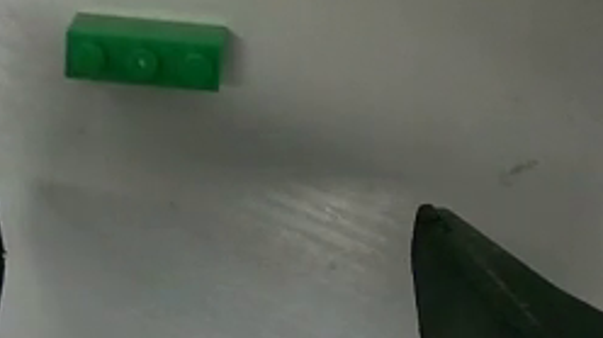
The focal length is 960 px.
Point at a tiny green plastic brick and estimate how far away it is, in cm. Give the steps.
Location: (173, 54)
Edge pixels: (65, 45), (225, 59)
Size in the image = √((225 − 65)² + (59 − 45)²) = 161 px
True size ≈ 2.4 cm
Depth = focal length × true size / size in the image = 960 × 2.4 / 161 = 14.3 cm
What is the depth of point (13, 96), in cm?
15.6
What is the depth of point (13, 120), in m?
0.157
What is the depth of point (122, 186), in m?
0.161
